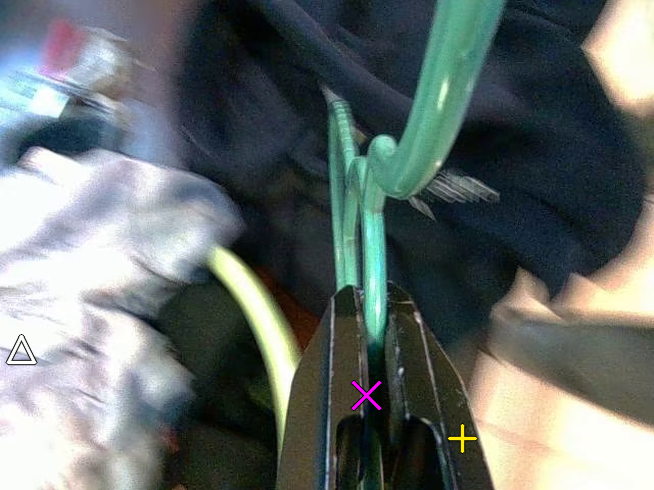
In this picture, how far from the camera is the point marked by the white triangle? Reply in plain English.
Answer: Approximately 19.6 cm.
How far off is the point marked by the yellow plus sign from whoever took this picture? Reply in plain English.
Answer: I'd estimate 6.2 cm.
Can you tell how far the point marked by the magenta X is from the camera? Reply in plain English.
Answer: I'd say 6.8 cm.
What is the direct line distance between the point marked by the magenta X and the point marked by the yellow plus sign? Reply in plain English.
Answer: approx 1.6 cm
